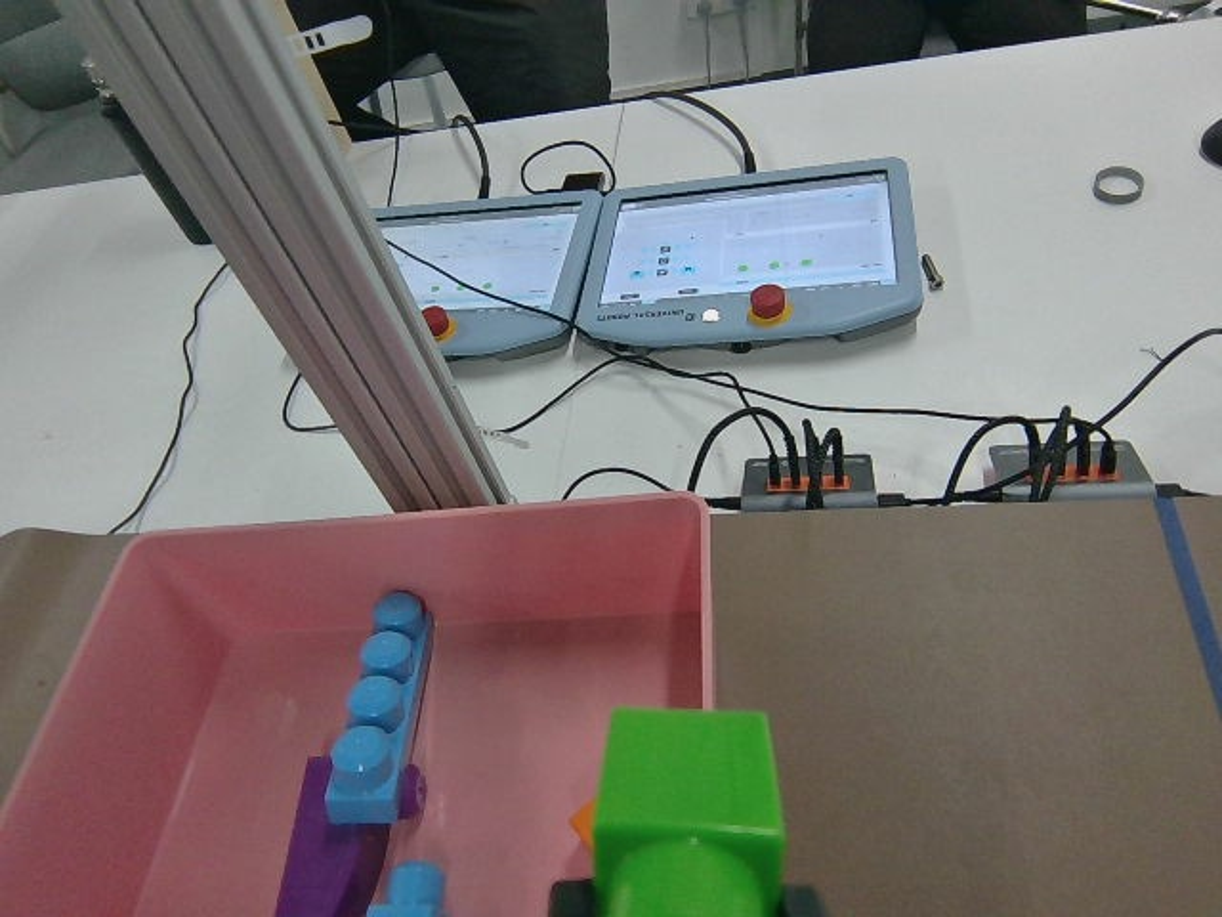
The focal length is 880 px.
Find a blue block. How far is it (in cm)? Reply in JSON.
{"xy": [371, 755], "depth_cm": 41.2}
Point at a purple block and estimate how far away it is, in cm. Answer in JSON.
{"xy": [333, 868], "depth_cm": 41.7}
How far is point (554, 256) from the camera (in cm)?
86.6
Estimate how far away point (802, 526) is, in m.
0.523
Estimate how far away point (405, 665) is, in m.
0.463
